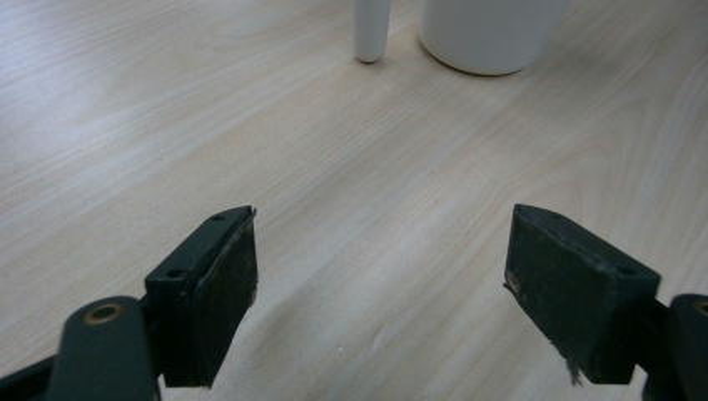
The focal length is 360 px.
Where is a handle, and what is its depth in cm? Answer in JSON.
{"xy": [368, 47], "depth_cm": 18.9}
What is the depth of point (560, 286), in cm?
7.3
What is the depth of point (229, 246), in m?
0.080
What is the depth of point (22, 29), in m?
0.208
